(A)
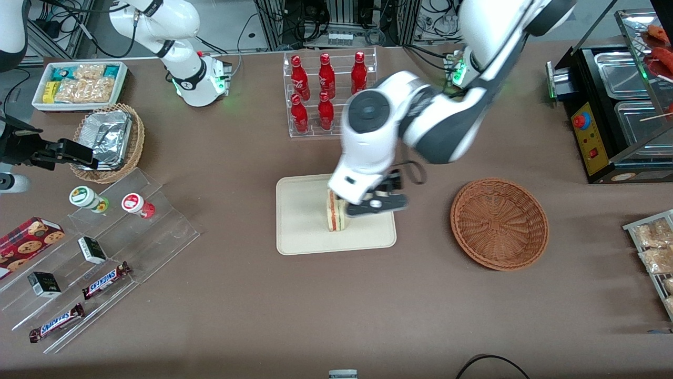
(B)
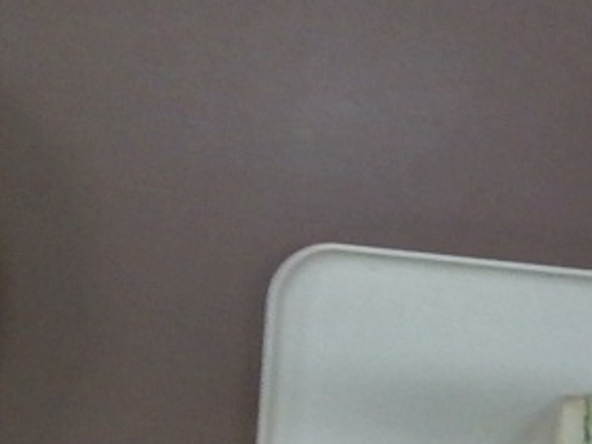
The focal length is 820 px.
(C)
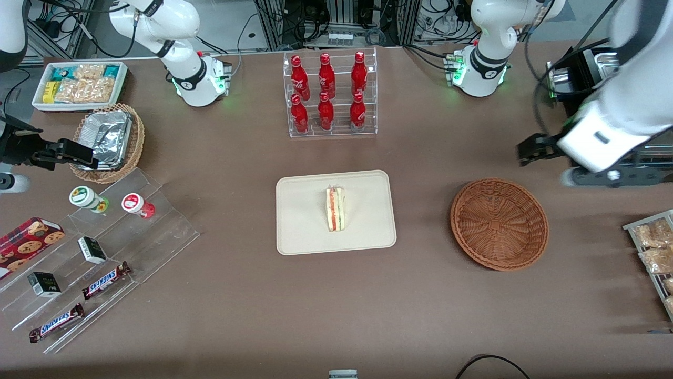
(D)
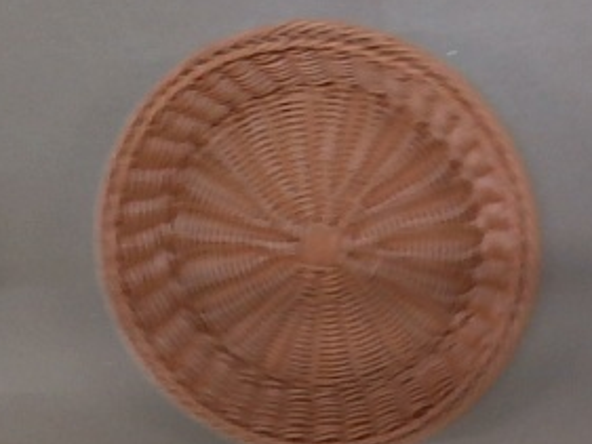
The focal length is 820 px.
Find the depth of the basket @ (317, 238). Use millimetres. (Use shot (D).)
Around 589 mm.
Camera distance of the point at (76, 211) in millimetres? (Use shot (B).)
It's 467 mm away.
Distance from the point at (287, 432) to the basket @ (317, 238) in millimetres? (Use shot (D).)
Best guess: 140 mm.
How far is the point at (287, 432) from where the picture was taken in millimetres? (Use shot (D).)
The depth is 576 mm.
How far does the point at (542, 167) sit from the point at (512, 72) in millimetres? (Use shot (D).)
Just about 68 mm.
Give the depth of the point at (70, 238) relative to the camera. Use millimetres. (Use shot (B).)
468 mm, roughly.
